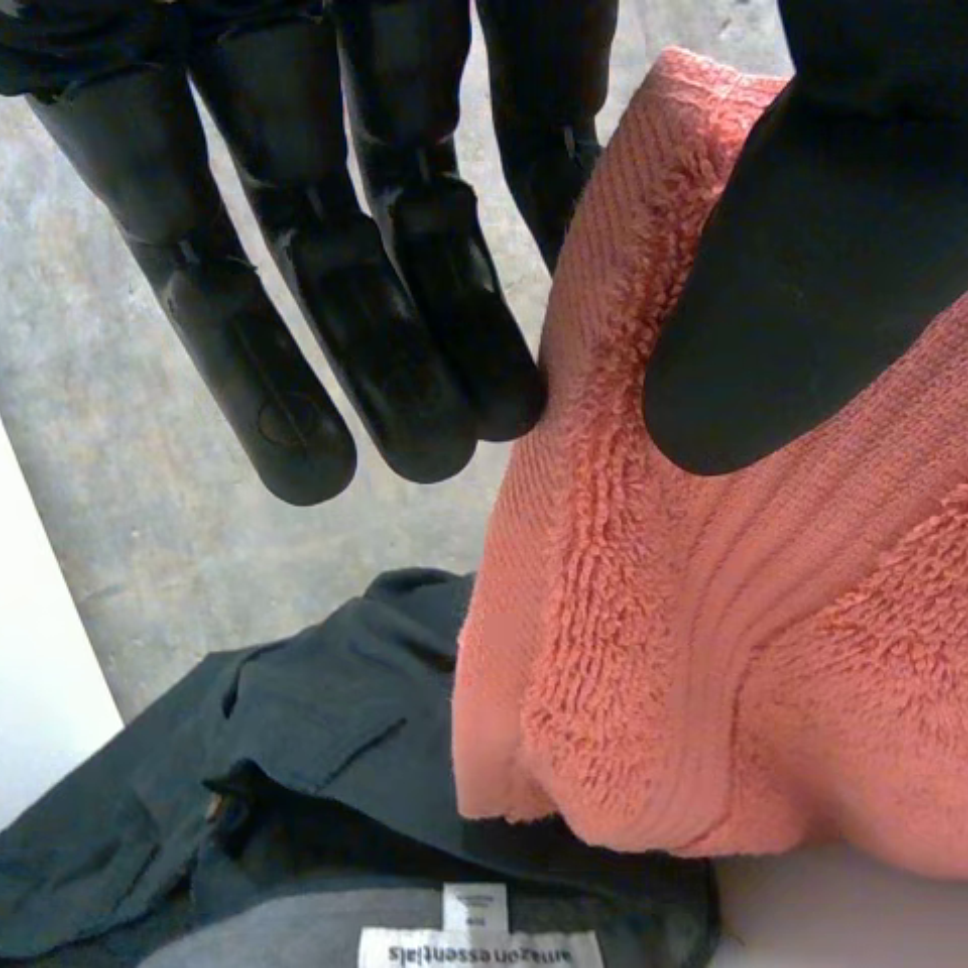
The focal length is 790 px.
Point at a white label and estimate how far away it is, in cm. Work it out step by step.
Pixel: (472, 906)
Opposite edges: (444, 908), (507, 908)
Span in the image = 507 - 444 = 63 px
Actual span: about 1.9 cm
Depth = focal length * actual span / span in the image = 790 * 1.9 / 63 = 23.8 cm
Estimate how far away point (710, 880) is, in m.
0.248
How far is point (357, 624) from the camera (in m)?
0.389
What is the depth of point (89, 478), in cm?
58.5
